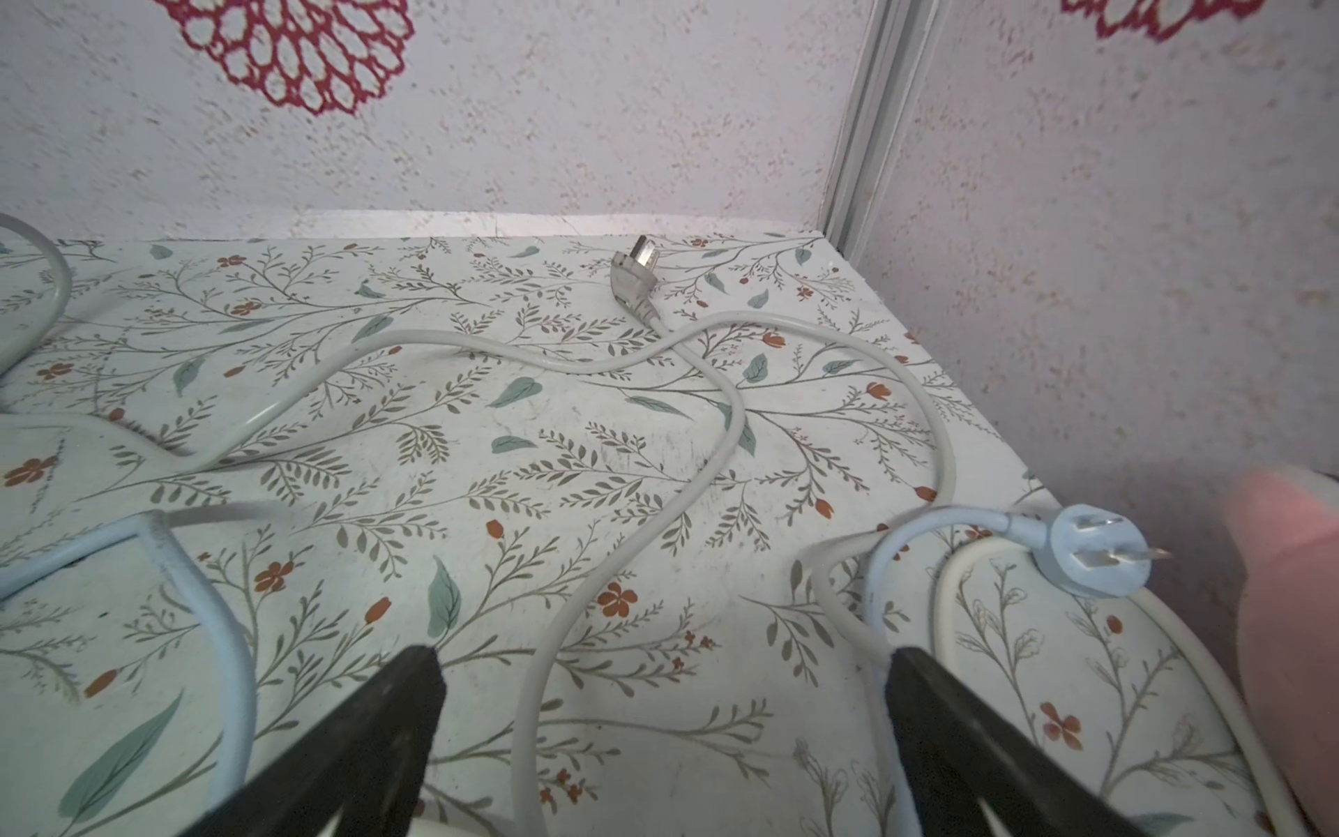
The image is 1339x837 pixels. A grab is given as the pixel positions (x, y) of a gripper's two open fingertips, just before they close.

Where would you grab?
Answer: [[911, 506], [991, 612]]

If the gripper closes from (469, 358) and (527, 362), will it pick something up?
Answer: No

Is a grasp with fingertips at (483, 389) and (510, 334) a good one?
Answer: Yes

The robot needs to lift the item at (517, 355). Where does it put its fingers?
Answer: [[493, 391], [507, 333]]

